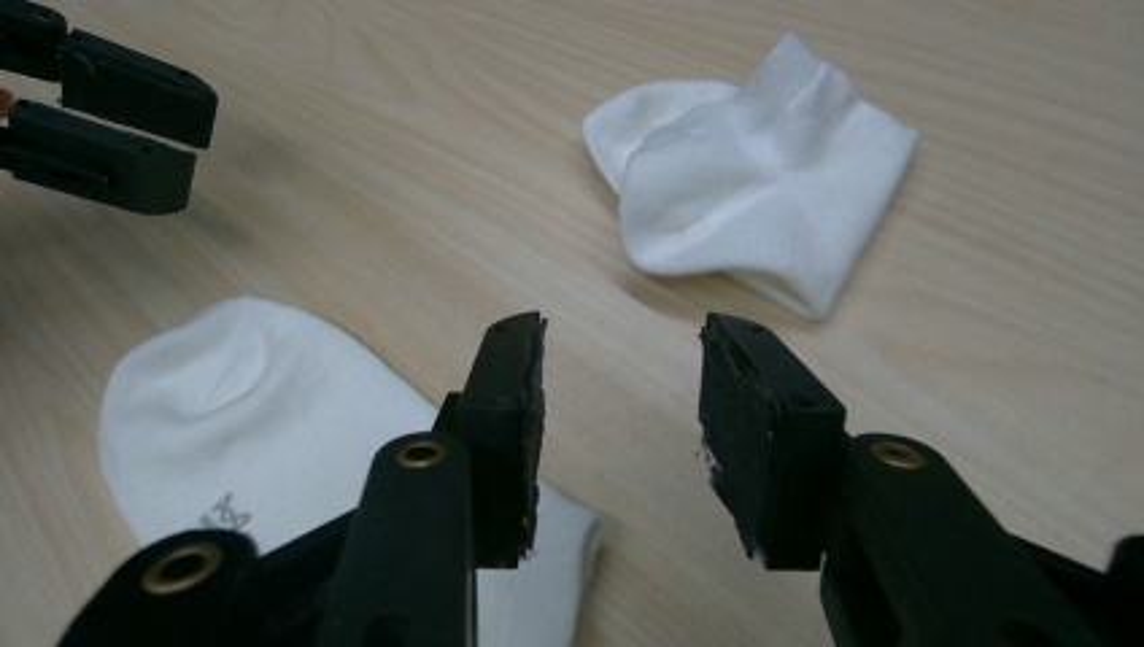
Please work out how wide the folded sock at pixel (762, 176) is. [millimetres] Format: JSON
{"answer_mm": 98}

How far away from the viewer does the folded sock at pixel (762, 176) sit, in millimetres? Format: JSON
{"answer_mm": 185}

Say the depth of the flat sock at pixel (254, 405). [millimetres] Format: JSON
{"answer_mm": 181}

